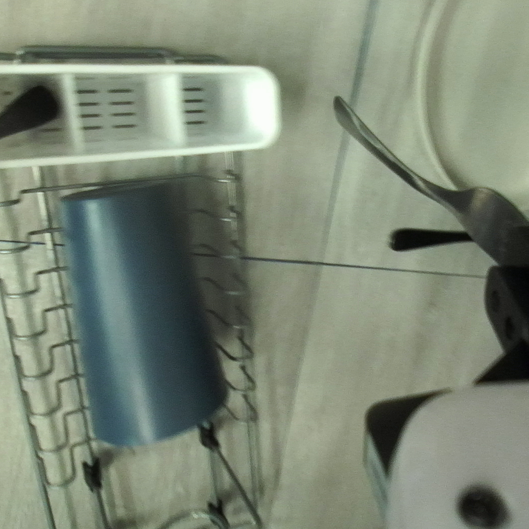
The camera depth at the rack is 36.5cm.
The camera depth at the white caddy is 28.5cm.
The camera depth at the blue cup is 30.8cm.
Tip to tip, the blue cup measures about 15.1cm.
Width-wise, the blue cup comes in at 7.5cm.
